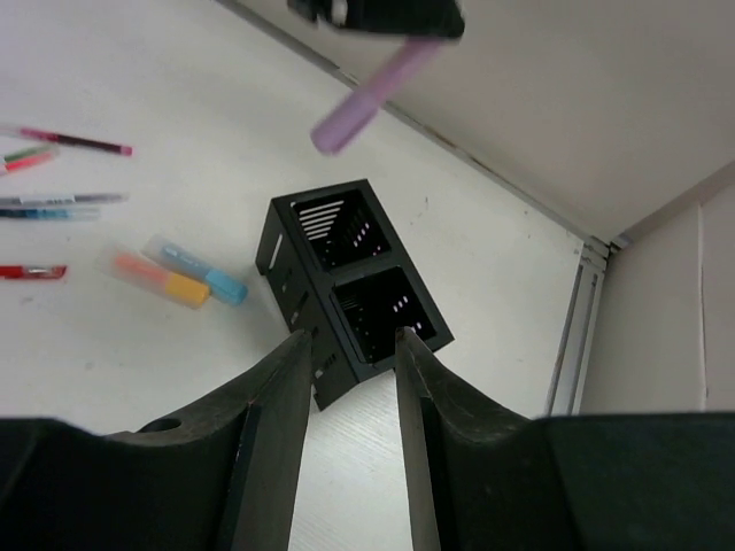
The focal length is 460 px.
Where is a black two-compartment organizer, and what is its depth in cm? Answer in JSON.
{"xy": [323, 226], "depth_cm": 50.3}
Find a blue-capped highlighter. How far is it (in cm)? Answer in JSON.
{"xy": [159, 249], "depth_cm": 49.4}
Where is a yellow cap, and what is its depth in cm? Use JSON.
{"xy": [182, 289], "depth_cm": 47.2}
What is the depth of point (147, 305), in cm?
46.7
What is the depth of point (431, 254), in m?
0.623
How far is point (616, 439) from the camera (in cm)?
3.2
